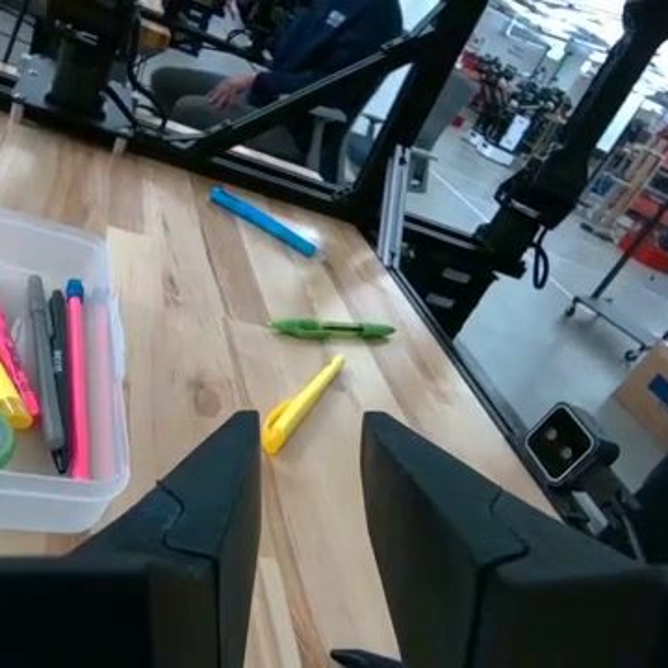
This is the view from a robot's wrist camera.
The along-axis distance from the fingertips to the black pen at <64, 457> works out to 0.143 m.
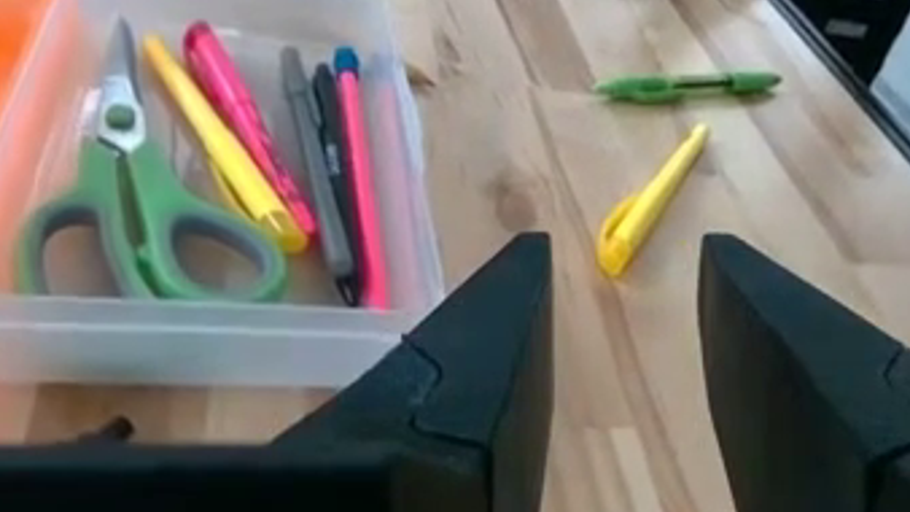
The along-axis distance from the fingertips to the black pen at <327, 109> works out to 0.249 m.
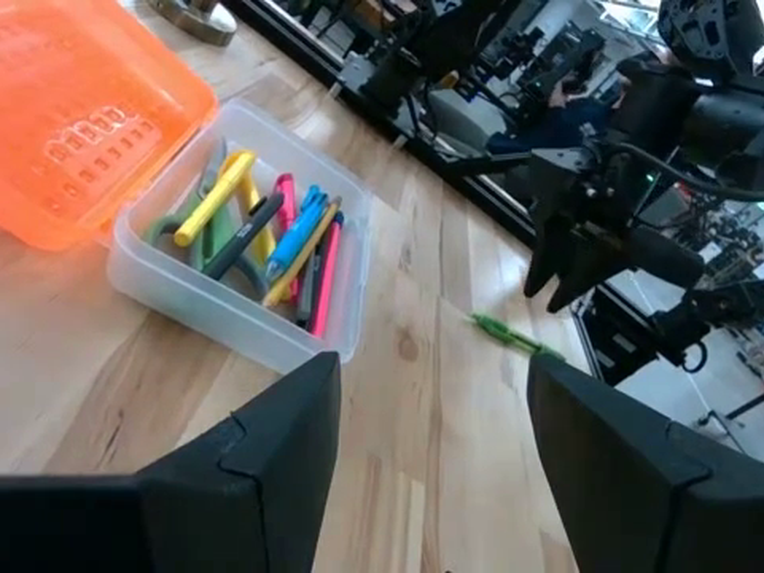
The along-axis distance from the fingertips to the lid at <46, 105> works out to 0.213 m.
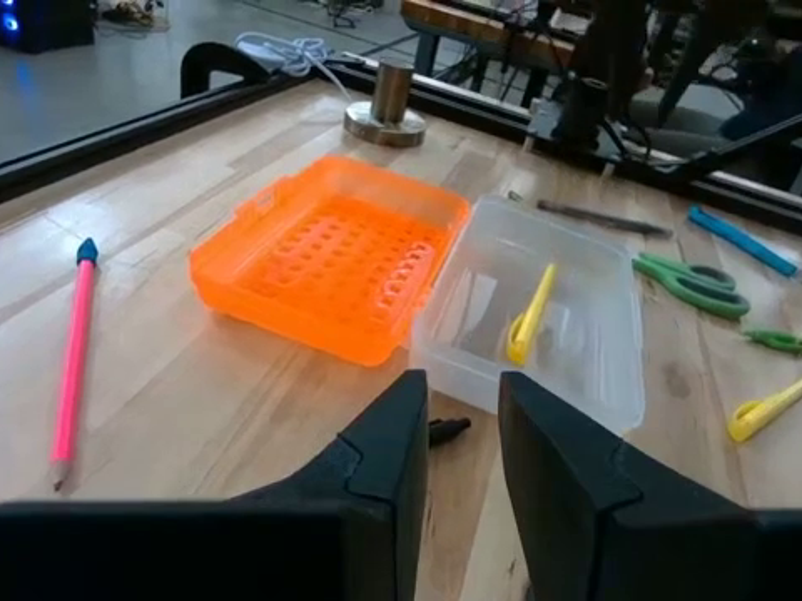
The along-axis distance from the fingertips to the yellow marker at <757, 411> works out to 0.211 m.
